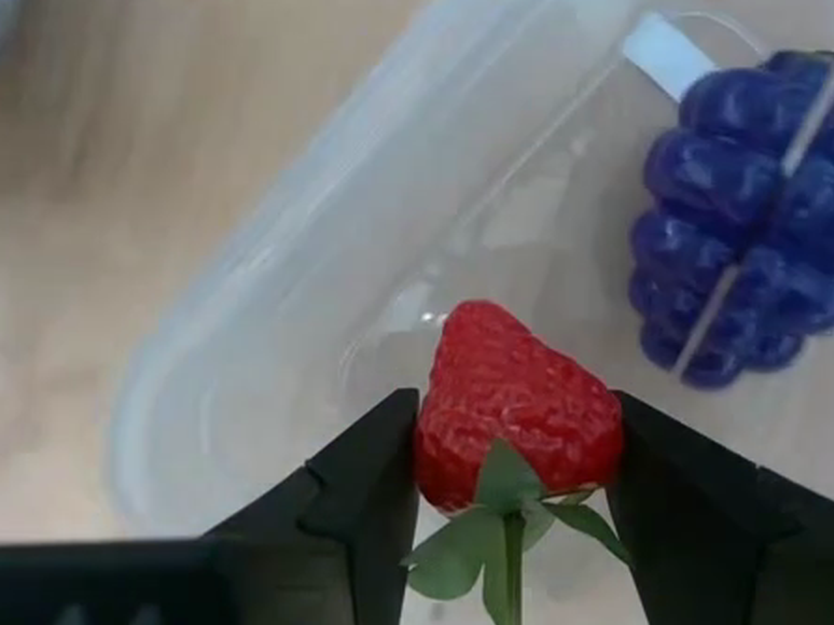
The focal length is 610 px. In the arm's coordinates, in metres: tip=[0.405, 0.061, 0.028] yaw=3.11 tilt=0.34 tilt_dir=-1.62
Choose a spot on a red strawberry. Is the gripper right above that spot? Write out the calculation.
Red strawberry: pixel (512, 409)
Where the gripper would land: (517, 422)
Error right in the picture: about -0.003 m
Error up in the picture: about 0.006 m
Picture right, in the arm's axes = (cos(yaw), sin(yaw)) = (cos(3.11), sin(3.11)) = (-1.000, 0.032)
Picture up, in the arm's axes = (-sin(yaw), cos(yaw)) = (-0.032, -1.000)
Move = error right * picture right + error up * picture up = -0.003 * (-1.000, 0.032) + 0.006 * (-0.032, -1.000) = (0.003, -0.006) m
New position = tip + move = (0.405, 0.061) + (0.003, -0.006) = (0.408, 0.055) m
Distance to move = sqrt(0.003^2 + (-0.006)^2) = 0.007 m
Lined up (within 0.02 m)? 0.007 < 0.02, so yes
